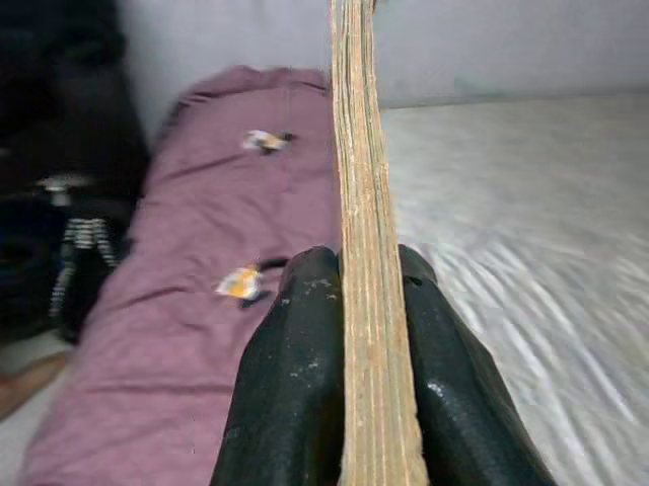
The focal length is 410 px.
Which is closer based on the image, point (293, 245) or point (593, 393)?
point (593, 393)

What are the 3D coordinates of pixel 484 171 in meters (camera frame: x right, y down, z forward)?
(0.339, -0.153, 0.897)

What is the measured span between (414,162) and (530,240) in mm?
335

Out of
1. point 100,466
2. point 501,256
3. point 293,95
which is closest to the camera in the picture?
point 100,466

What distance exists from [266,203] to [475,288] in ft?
1.325

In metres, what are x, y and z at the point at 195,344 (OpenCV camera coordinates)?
(-0.171, 0.132, 0.528)

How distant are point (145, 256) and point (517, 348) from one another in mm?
579

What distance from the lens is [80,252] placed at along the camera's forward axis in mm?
927

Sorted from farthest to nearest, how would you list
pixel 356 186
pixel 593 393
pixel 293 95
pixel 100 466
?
pixel 293 95, pixel 593 393, pixel 100 466, pixel 356 186

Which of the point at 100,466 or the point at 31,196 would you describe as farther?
the point at 31,196

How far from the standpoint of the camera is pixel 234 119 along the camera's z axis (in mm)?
1006

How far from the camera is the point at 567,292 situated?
0.601m

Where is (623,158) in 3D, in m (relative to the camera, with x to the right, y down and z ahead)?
(0.661, -0.187, 0.924)

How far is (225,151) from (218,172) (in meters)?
0.074

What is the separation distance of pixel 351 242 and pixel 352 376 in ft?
0.077

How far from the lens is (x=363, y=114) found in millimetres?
92

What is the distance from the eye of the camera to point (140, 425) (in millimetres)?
444

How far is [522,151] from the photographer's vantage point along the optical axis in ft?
3.181

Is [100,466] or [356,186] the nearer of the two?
[356,186]

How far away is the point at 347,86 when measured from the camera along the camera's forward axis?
0.097 m

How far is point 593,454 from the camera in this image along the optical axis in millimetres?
419

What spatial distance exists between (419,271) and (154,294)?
0.603 metres

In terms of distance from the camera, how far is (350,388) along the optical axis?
60 mm
